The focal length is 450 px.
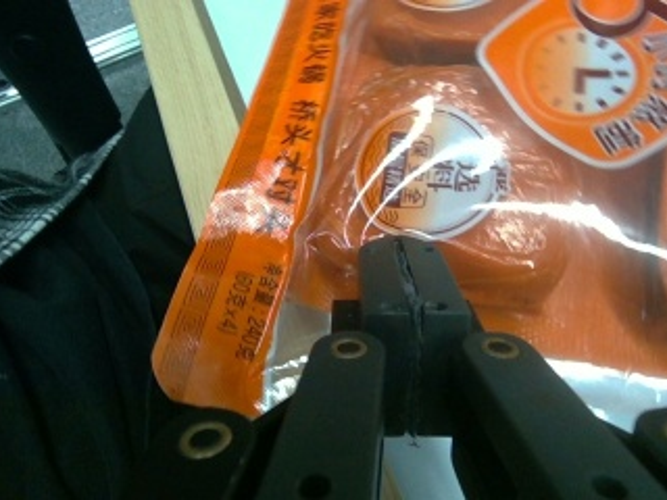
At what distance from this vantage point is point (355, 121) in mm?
136

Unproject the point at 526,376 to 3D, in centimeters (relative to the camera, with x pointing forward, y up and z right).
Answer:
(6.2, -1.8, 2.7)

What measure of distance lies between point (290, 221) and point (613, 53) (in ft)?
0.36

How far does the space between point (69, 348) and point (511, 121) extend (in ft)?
0.67

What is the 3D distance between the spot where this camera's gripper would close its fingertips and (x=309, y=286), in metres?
0.02

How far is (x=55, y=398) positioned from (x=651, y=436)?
220mm

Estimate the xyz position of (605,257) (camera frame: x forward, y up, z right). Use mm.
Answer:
(106, -2, 66)

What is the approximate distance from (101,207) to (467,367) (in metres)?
0.26

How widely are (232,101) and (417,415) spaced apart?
13.7 centimetres

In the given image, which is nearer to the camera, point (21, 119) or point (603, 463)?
point (603, 463)

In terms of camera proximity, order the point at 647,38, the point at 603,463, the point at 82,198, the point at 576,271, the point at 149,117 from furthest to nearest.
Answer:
the point at 149,117, the point at 82,198, the point at 647,38, the point at 576,271, the point at 603,463

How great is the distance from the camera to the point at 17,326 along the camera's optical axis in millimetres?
204

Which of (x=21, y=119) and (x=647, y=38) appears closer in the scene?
(x=647, y=38)

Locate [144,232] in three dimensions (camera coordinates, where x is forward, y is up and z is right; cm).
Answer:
(26.7, 1.0, -10.9)

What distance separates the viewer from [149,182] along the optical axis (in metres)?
0.28

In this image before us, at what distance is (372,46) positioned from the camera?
15.5 centimetres

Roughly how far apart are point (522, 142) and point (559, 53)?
36 millimetres

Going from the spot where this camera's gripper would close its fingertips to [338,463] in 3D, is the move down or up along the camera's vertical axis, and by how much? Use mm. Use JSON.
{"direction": "down", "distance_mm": 17}

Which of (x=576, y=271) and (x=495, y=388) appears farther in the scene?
(x=576, y=271)

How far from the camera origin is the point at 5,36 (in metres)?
0.34

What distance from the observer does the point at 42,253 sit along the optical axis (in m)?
0.23

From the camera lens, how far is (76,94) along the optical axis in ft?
1.31

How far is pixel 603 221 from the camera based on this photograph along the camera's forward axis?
0.361 ft

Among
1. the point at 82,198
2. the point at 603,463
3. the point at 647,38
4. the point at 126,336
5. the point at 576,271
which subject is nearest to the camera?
the point at 603,463

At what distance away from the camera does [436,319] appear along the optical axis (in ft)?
0.25

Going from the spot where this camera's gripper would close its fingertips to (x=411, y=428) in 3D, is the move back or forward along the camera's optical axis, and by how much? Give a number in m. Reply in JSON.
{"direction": "back", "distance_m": 0.033}

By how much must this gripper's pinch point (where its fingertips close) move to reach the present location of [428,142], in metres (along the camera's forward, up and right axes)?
(0.015, 0.037, 0.012)
